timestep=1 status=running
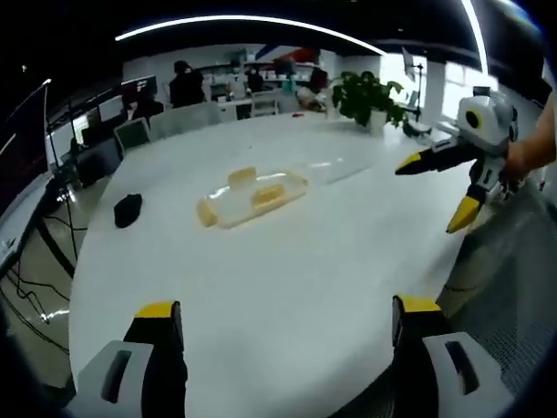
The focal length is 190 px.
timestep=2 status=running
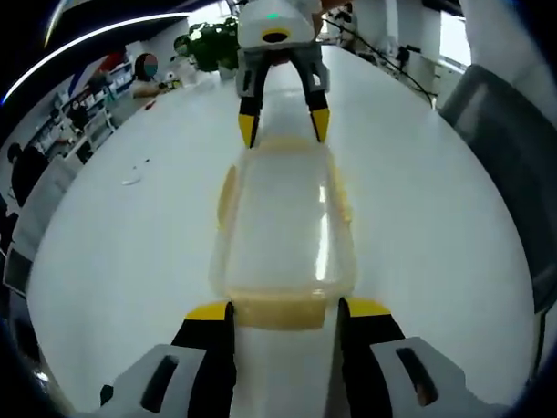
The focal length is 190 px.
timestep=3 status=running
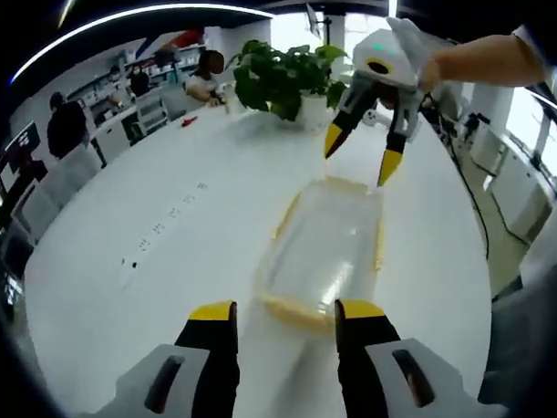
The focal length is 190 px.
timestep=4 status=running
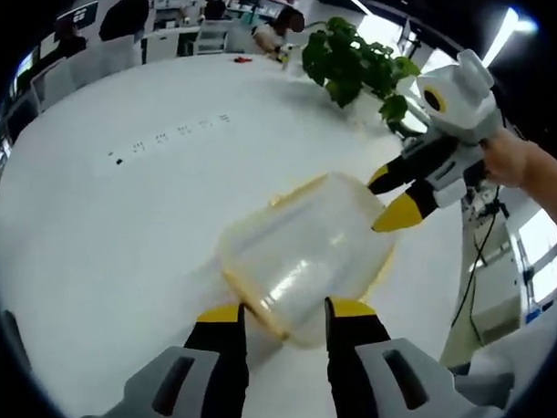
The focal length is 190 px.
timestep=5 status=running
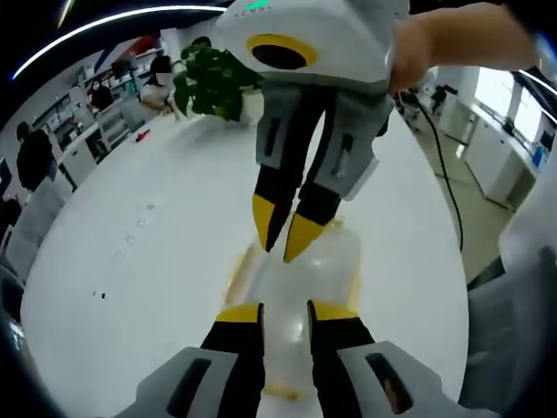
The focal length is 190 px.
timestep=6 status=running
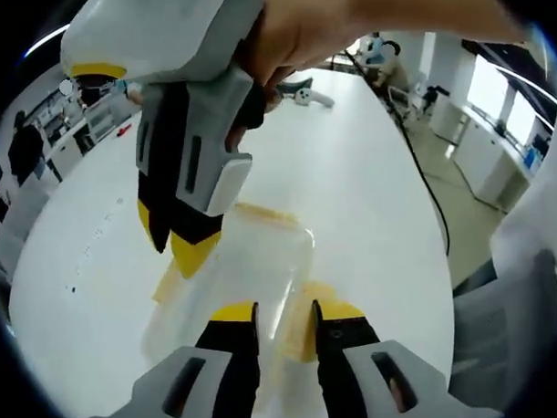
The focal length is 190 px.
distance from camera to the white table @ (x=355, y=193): 304mm
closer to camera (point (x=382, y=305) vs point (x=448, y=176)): Point (x=382, y=305)
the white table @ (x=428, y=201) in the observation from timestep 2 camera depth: 156mm
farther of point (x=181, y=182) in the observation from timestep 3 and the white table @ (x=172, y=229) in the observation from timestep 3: Point (x=181, y=182) in the observation from timestep 3
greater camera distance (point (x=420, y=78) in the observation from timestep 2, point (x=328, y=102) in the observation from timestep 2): Point (x=420, y=78) in the observation from timestep 2
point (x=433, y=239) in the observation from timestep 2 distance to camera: 131mm
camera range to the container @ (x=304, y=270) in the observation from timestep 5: 242mm
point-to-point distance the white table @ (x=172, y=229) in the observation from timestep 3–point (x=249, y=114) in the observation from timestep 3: 580mm
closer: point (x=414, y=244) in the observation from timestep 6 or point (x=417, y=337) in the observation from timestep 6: Point (x=417, y=337) in the observation from timestep 6
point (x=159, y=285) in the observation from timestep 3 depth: 223mm
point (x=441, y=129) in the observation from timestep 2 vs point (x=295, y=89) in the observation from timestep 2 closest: Point (x=441, y=129) in the observation from timestep 2
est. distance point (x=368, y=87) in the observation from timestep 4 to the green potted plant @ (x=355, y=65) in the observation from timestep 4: 86mm
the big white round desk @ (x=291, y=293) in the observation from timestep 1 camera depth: 190mm
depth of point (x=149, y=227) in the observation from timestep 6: 119mm
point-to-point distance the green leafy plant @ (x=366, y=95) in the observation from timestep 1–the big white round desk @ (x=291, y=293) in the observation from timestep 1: 795mm
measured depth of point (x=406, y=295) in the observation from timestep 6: 187mm
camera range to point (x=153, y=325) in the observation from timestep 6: 164mm
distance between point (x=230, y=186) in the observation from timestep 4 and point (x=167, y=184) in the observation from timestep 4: 85mm
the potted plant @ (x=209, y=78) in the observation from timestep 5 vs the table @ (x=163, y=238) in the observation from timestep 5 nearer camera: The table
